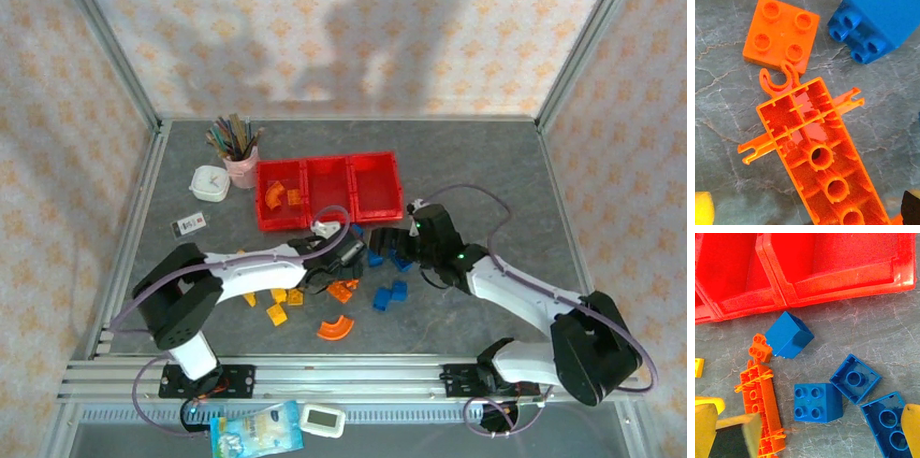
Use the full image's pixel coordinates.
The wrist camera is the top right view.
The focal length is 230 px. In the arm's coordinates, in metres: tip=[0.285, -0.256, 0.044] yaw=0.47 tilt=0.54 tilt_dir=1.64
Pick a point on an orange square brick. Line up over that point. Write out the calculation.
Orange square brick: pixel (781, 32)
Spot straight below the gripper: (799, 195)
Error right in the picture ≈ -0.006 m
Error up in the picture ≈ 0.076 m
Picture right, in the arm's axes = (cos(yaw), sin(yaw)) = (cos(0.47), sin(0.47)) = (0.892, 0.453)
Picture up, in the arm's axes = (-sin(yaw), cos(yaw)) = (-0.453, 0.892)
Move = error right × picture right + error up × picture up = -0.006 × (0.892, 0.453) + 0.076 × (-0.453, 0.892) = (-0.040, 0.065) m
Target = tip + move = (0.285, -0.256) + (-0.040, 0.065) = (0.245, -0.191) m
Length of the move = √((-0.040)² + 0.065²) = 0.076 m
Lined up to begin with (within 0.02 m)? 0.076 ≥ 0.02, so no
